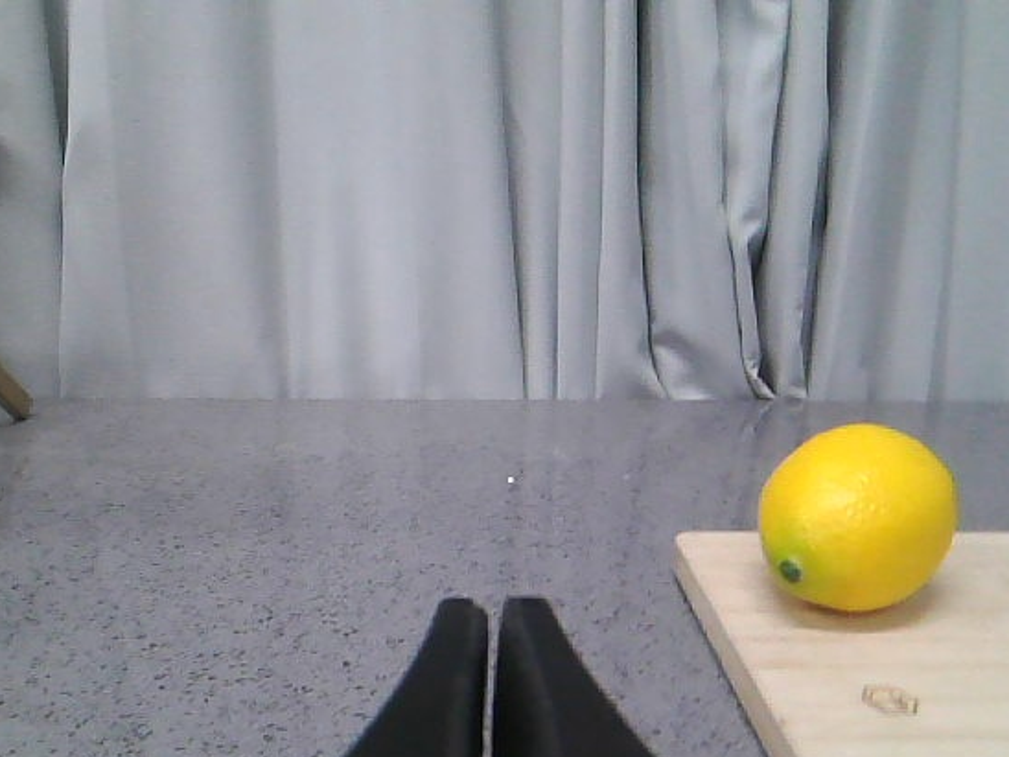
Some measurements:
What would you say the width of the lemon at pixel (858,505) is? Roughly is fine.

71 mm.

What's farther from the viewpoint: the wooden board at pixel (917,722) or the lemon at pixel (858,505)?

The lemon.

